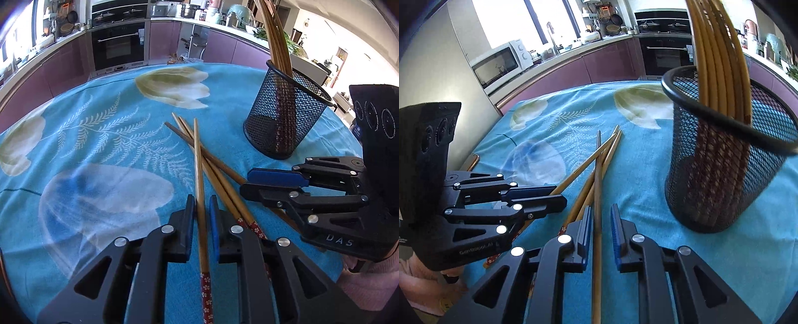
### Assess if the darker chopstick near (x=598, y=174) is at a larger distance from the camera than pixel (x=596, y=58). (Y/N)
N

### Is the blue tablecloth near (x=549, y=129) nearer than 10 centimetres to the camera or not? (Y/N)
N

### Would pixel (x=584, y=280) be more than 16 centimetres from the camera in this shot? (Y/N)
N

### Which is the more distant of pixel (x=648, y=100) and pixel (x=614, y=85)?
Pixel (x=614, y=85)

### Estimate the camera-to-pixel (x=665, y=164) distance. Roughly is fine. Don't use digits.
Fifteen centimetres

